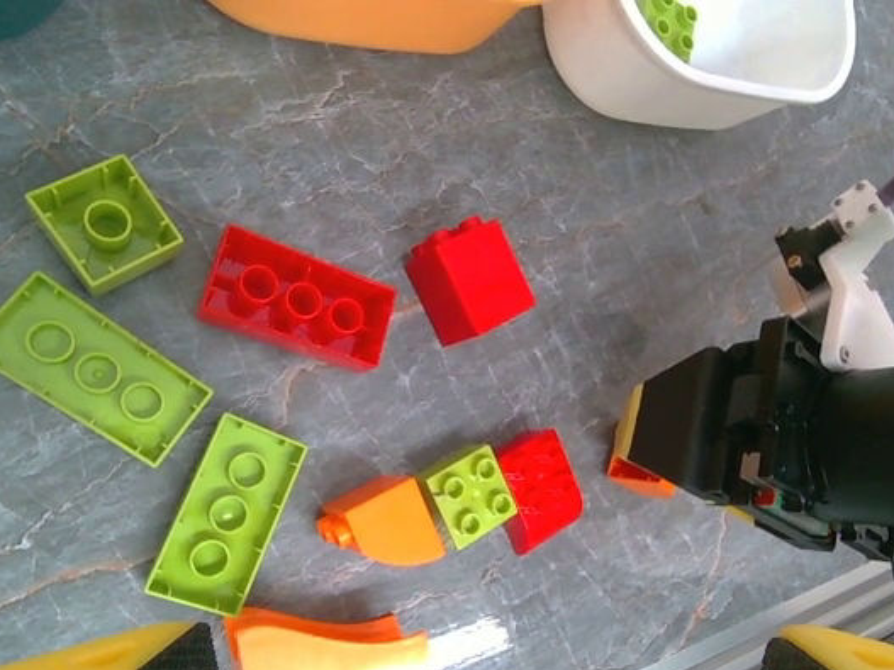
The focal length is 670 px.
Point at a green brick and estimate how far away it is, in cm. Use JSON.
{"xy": [44, 340], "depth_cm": 20.7}
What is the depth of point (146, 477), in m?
0.227
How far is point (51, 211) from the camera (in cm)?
20.4
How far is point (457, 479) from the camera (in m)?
0.259
